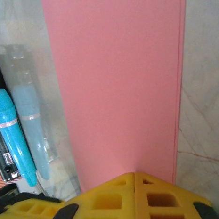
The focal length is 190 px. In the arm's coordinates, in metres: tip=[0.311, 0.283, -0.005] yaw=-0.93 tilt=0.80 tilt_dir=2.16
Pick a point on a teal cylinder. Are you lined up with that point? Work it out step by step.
Teal cylinder: pixel (8, 127)
Where the gripper would land, going straight down: (135, 183)
Offset right in the image: about -0.336 m
Offset up in the image: about -0.093 m, ignoring height (the point only appears above the landing spot because of the viewpoint)
Image right, in the arm's axes = (cos(yaw), sin(yaw)) = (cos(-0.93), sin(-0.93)) = (0.598, -0.802)
Image up, in the arm's axes = (-sin(yaw), cos(yaw)) = (0.802, 0.598)
Move = offset right * image right + offset up * image up = -0.336 * (0.598, -0.802) + (-0.093) * (0.802, 0.598) = (-0.276, 0.214) m
Target = tip + move = (0.311, 0.283) + (-0.276, 0.214) = (0.035, 0.497) m
Length of the move = sqrt((-0.276)^2 + 0.214^2) = 0.349 m
Lined up (within 0.02 m)? 0.349 >= 0.02, so no
